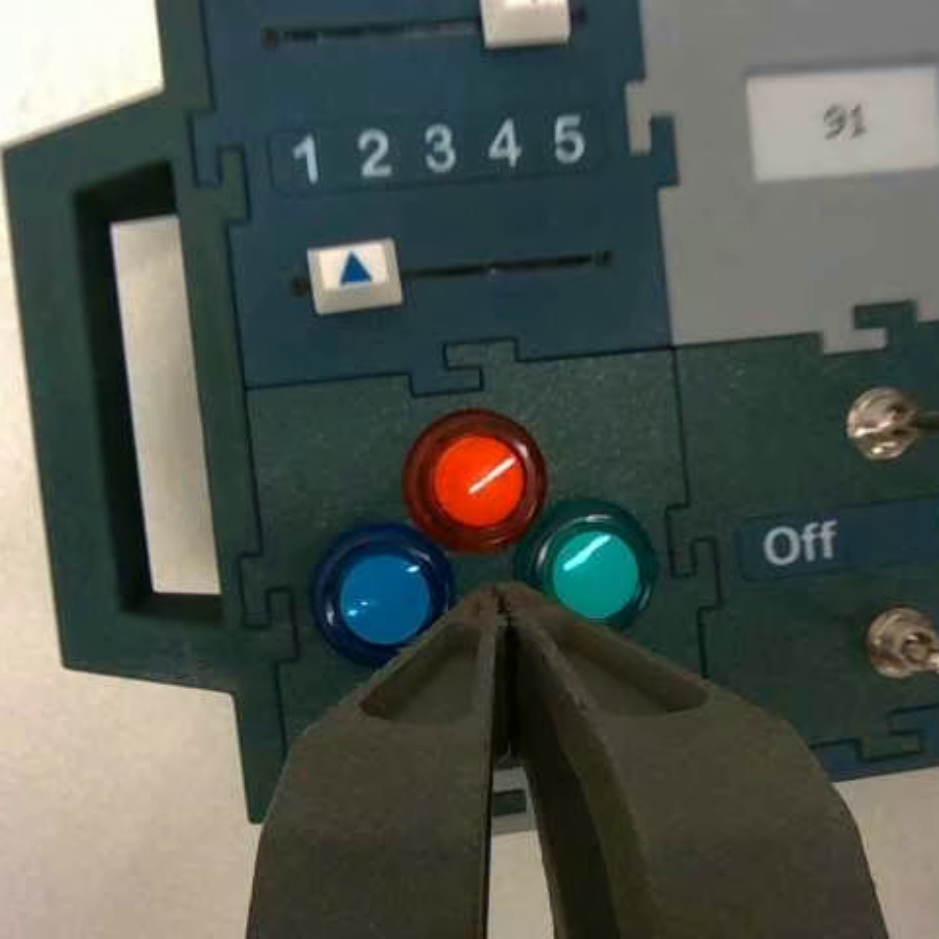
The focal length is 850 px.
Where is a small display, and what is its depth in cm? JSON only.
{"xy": [846, 124], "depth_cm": 20.6}
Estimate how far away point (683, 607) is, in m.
0.205
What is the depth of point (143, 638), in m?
0.194
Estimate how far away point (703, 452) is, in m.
0.204
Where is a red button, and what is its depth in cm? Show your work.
Position in the image: (478, 480)
Endpoints: (474, 409), (474, 552)
Size in the image = 552 − 409 = 143 px
Physical size ≈ 3.3 cm
Depth = focal length × physical size / size in the image = 850 × 3.3 / 143 = 19.6 cm
